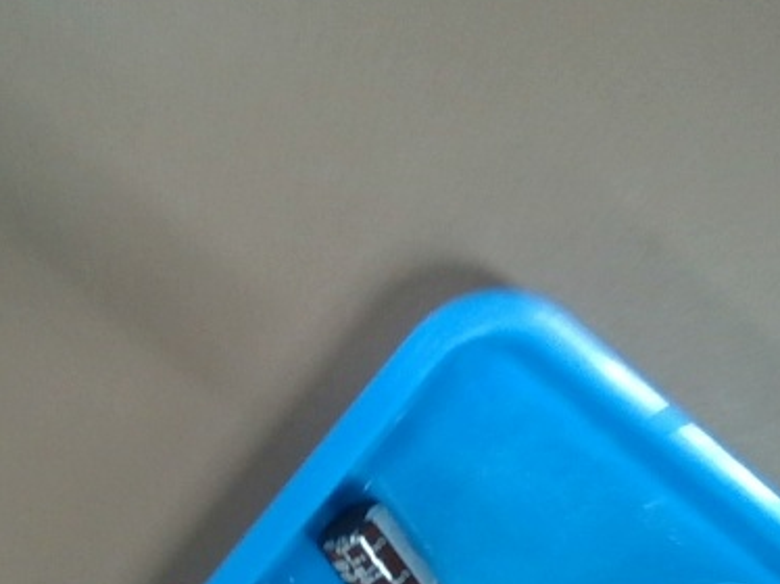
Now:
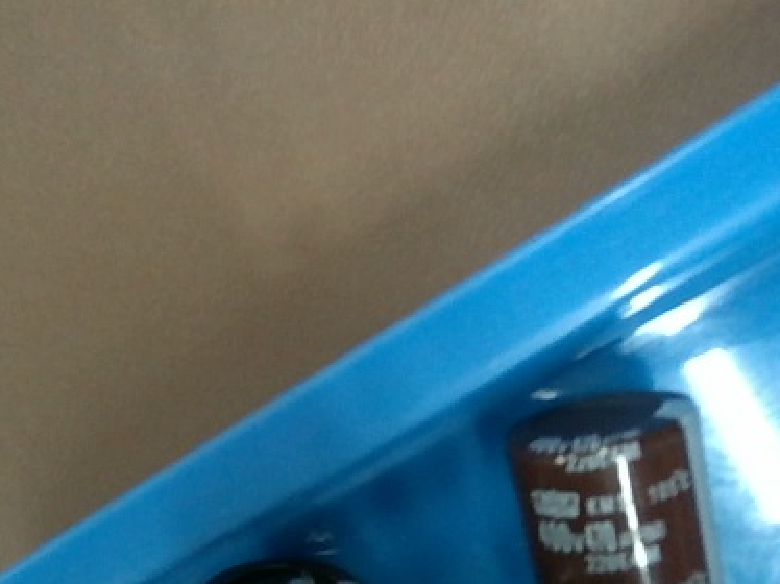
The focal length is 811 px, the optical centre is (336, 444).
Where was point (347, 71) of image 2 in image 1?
[197, 419]
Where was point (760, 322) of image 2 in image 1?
[400, 457]
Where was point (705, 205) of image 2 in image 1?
[341, 456]
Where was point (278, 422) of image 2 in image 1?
[224, 577]
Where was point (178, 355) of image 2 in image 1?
[169, 551]
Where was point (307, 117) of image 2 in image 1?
[187, 441]
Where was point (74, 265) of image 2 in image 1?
[108, 531]
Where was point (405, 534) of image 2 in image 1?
out of view
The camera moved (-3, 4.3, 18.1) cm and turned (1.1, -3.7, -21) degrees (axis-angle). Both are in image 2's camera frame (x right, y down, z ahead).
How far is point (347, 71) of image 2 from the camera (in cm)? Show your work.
Match in image 1: (197, 419)
Lens distortion: small
Without the rotation = (197, 419) rotated by (-1.1, 3.7, 21) degrees = (265, 396)
Disparity in y = 396 - 71 = 325 px
Pixels from centre = 396 - 444 = -48 px
Depth = (focal length · move down - pixels from centre · move ahead) / disparity = (811 · 4.3 - (-48) · 18.1) / 325 = (3487.3 - (-868.8)) / 325 = 4356.1 / 325 = 13.4 cm
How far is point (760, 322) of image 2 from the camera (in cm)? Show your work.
Match in image 1: (400, 457)
Lens distortion: small
Without the rotation = (400, 457) rotated by (-1.1, 3.7, 21) degrees = (440, 504)
Disparity in x = 440 - 760 = -320 px
Pixels from centre = 440 - 336 = 104 px
Depth = (focal length · move right - pixels from centre · move ahead) / disparity = (811 · (-3) - 104 · 18.1) / (-320) = (-2433 - 1882.4) / (-320) = -4315.4 / (-320) = 13.5 cm
